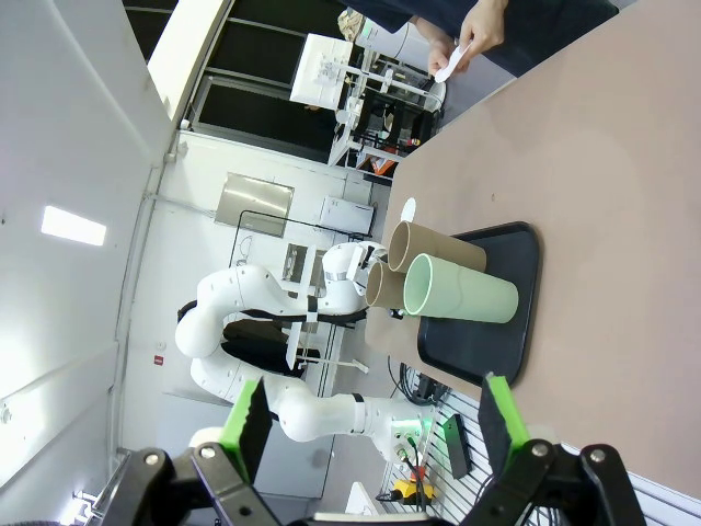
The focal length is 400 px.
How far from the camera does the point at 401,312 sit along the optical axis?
3.233 feet

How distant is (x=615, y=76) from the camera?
16.19 inches

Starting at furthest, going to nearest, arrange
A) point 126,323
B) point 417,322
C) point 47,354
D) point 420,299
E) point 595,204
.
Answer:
point 126,323 > point 47,354 > point 417,322 > point 420,299 > point 595,204

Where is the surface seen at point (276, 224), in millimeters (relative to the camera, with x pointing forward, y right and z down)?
(4395, -855, -537)

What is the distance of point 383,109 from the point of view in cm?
313.7

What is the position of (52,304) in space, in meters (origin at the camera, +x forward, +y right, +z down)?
(2.192, -2.099, 0.227)

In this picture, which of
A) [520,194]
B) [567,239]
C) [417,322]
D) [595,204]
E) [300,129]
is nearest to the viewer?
[595,204]

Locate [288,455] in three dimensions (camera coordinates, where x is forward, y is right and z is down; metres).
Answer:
(4.022, -0.704, 2.036)

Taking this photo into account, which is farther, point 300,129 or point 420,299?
point 300,129

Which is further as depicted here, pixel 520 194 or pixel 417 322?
pixel 417 322

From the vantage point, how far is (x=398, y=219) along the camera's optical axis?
1.16 metres

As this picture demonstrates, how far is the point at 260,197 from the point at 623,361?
434.3 centimetres

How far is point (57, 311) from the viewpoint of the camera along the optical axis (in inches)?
89.49

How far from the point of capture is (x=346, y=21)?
4182 mm

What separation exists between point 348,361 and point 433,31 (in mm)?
3522

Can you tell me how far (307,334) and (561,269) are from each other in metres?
3.75

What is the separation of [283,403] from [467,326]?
52.1cm

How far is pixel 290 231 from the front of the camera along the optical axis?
4428 millimetres

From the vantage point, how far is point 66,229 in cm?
226.3

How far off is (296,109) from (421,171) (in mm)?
4117

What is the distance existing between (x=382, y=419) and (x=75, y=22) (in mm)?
2559

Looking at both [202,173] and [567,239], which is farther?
[202,173]

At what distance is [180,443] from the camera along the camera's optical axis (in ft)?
12.30
